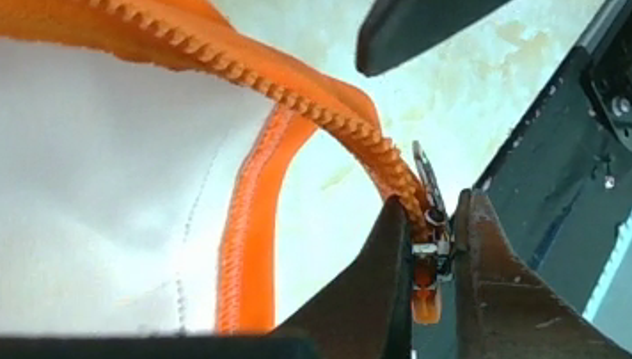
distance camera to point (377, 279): 10.0 centimetres
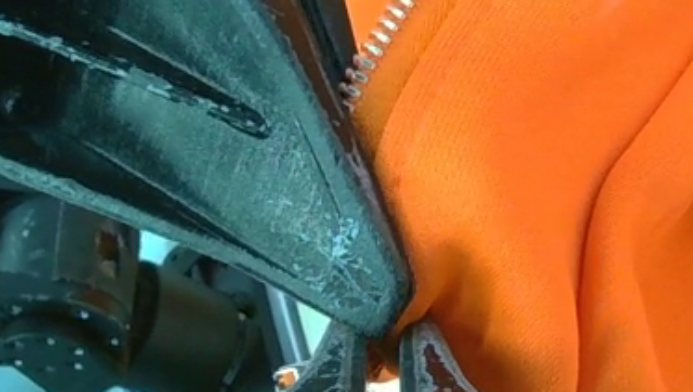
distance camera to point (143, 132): 13.6 centimetres
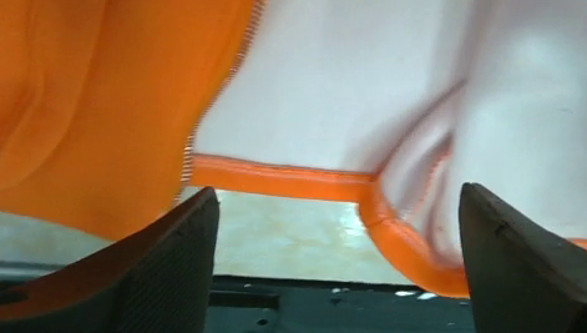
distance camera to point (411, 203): 27.3 centimetres
